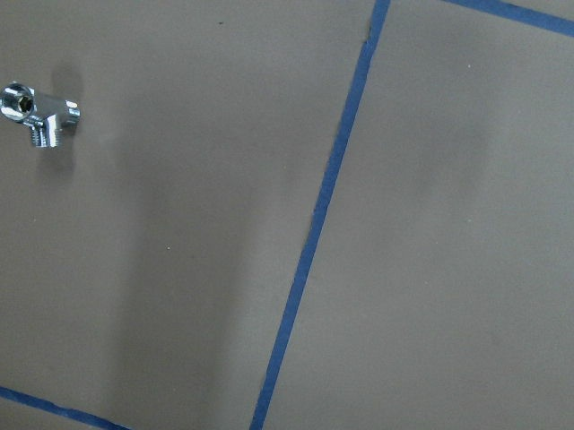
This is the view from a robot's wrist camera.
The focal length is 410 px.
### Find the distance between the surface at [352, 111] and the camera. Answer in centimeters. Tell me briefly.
From the lens, the surface at [352, 111] is about 31.1 centimeters away.

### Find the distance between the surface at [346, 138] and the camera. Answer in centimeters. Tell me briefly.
From the lens, the surface at [346, 138] is about 31.4 centimeters away.

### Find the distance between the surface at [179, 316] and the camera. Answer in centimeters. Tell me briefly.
From the lens, the surface at [179, 316] is about 33.8 centimeters away.

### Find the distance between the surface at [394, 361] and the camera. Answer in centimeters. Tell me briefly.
From the lens, the surface at [394, 361] is about 33.3 centimeters away.

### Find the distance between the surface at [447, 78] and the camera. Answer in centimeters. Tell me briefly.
From the lens, the surface at [447, 78] is about 30.5 centimeters away.

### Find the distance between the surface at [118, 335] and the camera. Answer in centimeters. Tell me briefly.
From the lens, the surface at [118, 335] is about 34.3 centimeters away.

